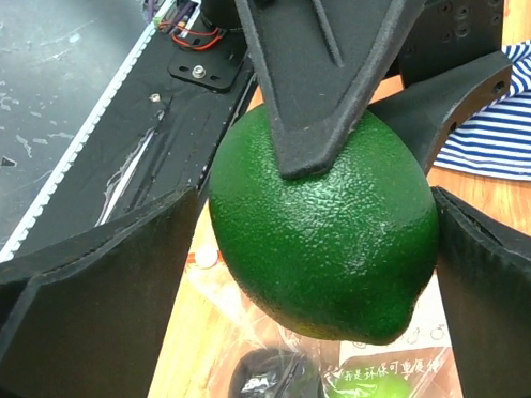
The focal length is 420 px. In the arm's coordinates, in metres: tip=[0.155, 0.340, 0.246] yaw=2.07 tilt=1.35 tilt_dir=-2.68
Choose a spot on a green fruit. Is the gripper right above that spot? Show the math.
Green fruit: pixel (329, 251)
Spot straight below the gripper: (309, 197)
Error right in the image ≈ 0.001 m
Error up in the image ≈ -0.028 m
Image right, in the arm's axes = (cos(yaw), sin(yaw)) = (cos(2.07), sin(2.07)) = (-0.479, 0.878)
Image up, in the arm's axes = (-sin(yaw), cos(yaw)) = (-0.878, -0.479)
Move = error right * image right + error up * image up = 0.001 * (-0.479, 0.878) + (-0.028) * (-0.878, -0.479) = (0.024, 0.014) m
New position = tip + move = (0.155, 0.340) + (0.024, 0.014) = (0.179, 0.354) m
Length of the move = sqrt(0.024^2 + 0.014^2) = 0.028 m
Lined up (within 0.02 m)? 0.028 >= 0.02, so no
